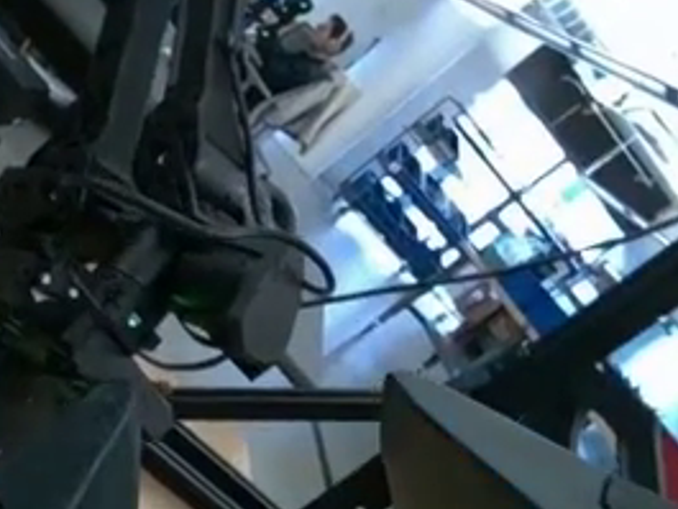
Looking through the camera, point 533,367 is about 0.70 m away.
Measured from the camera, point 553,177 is 5.32 m away.
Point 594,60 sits 5.14 m from the camera.
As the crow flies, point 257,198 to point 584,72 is 5.04 m.
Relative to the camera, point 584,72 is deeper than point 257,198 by 4.71 m.
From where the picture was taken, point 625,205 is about 5.26 m away.
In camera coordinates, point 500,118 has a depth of 5.32 m.
